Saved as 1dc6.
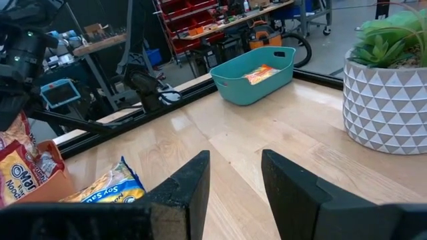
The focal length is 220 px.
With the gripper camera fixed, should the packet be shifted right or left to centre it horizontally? right
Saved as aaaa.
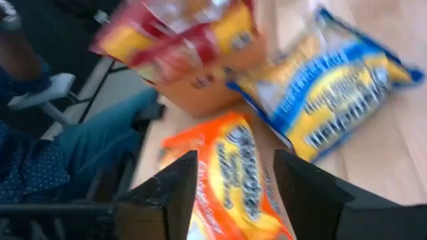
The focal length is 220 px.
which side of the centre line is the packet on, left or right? right
